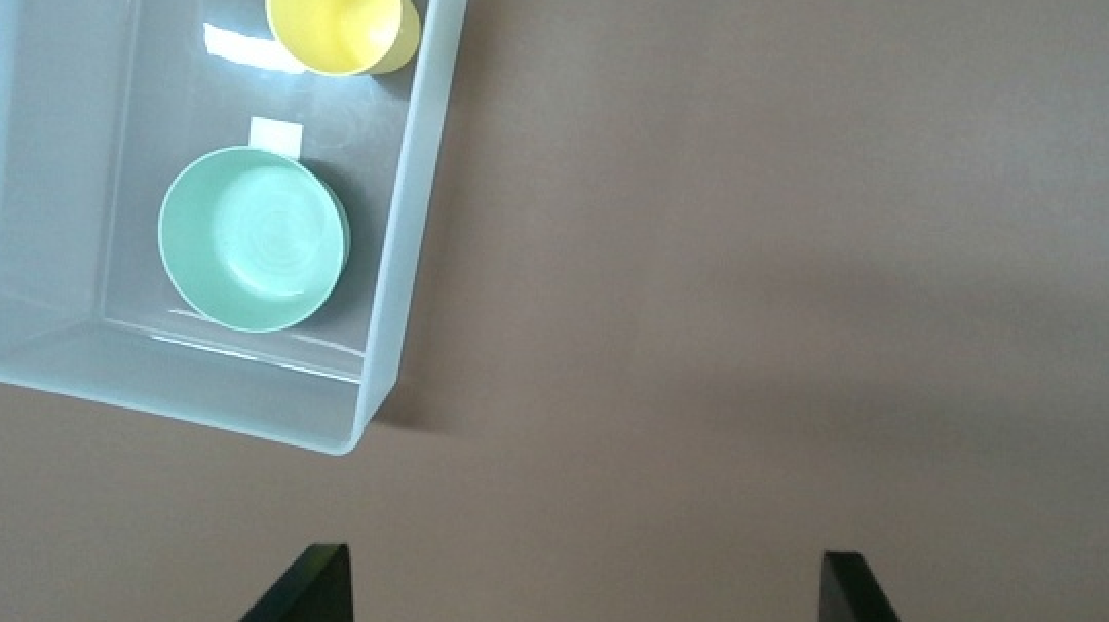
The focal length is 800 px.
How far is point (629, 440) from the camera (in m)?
0.58
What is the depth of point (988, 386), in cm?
56.9
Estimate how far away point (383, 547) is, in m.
0.59
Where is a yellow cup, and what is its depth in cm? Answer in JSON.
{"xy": [341, 13], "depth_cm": 51.6}
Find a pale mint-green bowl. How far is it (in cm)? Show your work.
Pixel: (251, 224)
Edge pixels: (215, 319), (286, 159)
Span in pixels = √((286 − 215)² + (319 − 159)²) = 175 px
Actual span ≈ 11.8 cm
Distance from the camera = focal length × actual span ÷ span in pixels = 800 × 11.8 ÷ 175 = 53.9 cm
